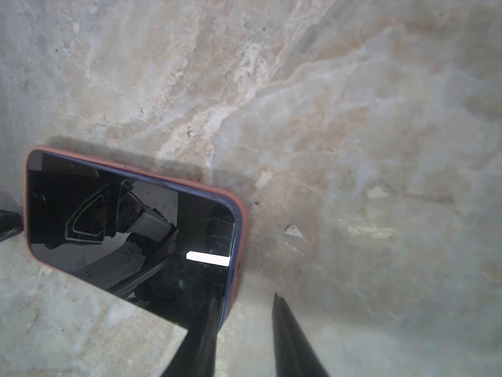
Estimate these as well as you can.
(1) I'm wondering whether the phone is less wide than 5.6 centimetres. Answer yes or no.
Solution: No
